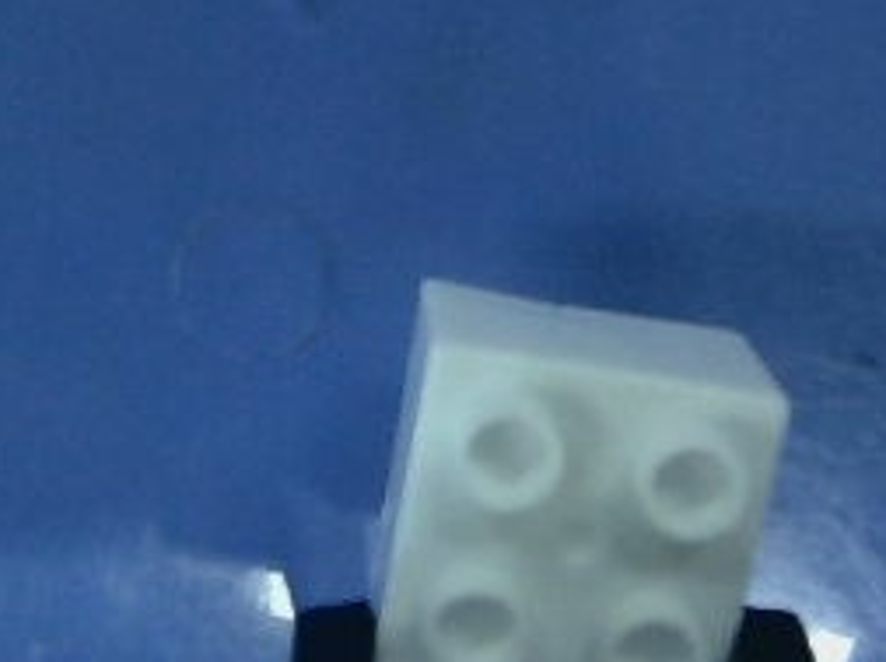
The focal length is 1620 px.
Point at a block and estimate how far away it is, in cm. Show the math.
Location: (586, 457)
Edge pixels: (394, 476), (757, 536)
Span in pixels = sqrt((757 - 394)^2 + (536 - 476)^2) = 368 px
True span ≈ 3.3 cm
Depth = focal length * true span / span in pixels = 1620 * 3.3 / 368 = 14.5 cm
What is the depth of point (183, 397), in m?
0.167
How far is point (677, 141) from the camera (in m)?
0.169
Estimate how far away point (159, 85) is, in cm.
16.4
